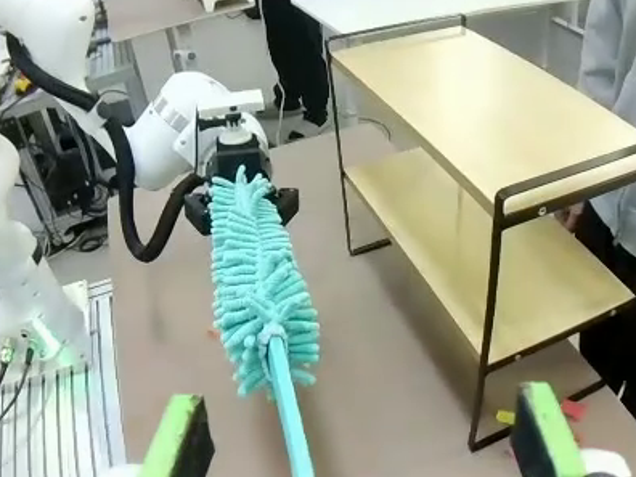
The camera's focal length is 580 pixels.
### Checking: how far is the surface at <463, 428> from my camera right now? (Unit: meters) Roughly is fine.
0.66

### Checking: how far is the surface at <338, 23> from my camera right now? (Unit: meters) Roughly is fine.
1.90

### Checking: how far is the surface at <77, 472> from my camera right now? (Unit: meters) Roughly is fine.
0.82

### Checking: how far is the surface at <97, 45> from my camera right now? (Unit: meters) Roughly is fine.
2.53

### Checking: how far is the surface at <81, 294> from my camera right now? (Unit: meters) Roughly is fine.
1.13

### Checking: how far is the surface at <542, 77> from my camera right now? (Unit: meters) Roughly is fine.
0.61

